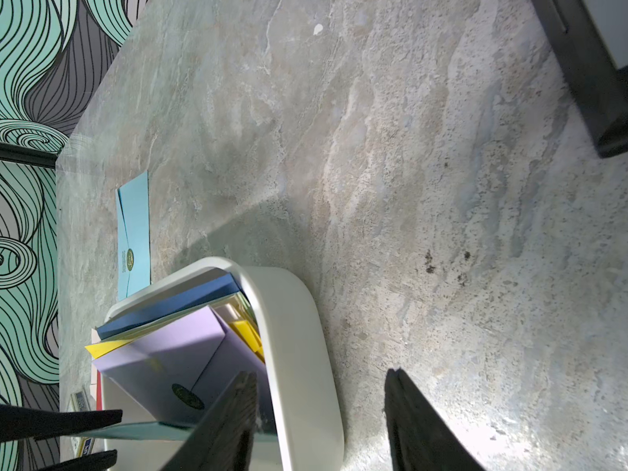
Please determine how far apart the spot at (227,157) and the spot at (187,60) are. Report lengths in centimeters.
Around 14.1 centimeters.
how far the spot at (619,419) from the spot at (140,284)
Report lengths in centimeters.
Roughly 43.5 centimeters.
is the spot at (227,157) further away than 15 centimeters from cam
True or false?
True
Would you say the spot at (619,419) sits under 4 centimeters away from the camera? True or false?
False
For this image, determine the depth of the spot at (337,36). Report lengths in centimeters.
That's 18.5 centimeters.
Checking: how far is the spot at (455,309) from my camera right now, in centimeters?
Approximately 13.9 centimeters.
